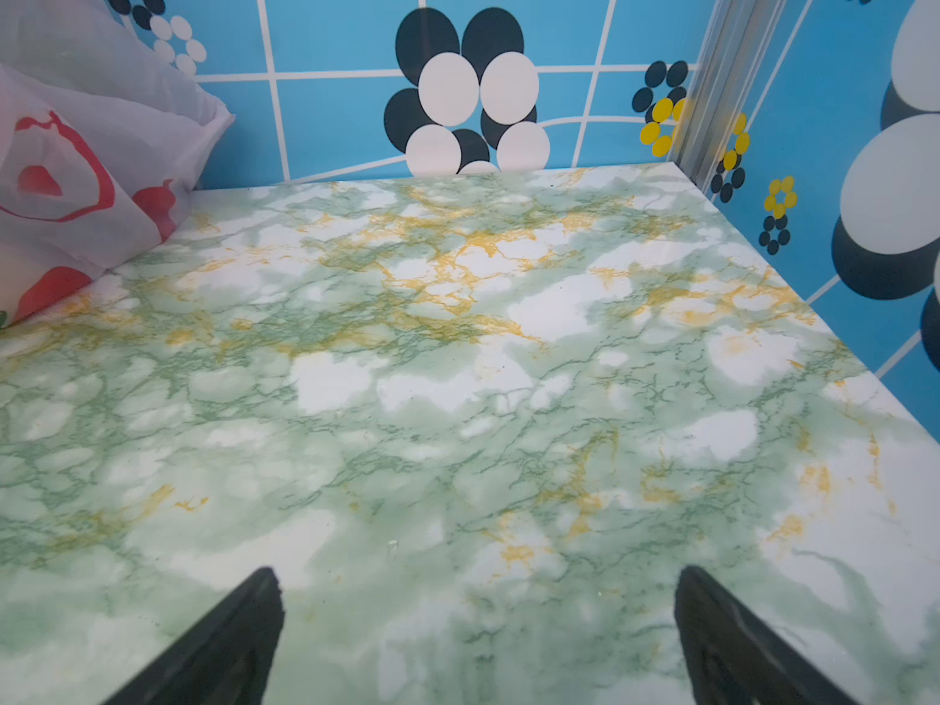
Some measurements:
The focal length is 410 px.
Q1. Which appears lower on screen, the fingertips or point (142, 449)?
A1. The fingertips.

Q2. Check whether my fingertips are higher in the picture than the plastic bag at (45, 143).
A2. No.

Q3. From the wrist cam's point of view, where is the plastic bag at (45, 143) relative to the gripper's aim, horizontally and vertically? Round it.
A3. 23 cm to the left, 9 cm up.

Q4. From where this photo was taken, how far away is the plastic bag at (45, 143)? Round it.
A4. Roughly 22 cm.

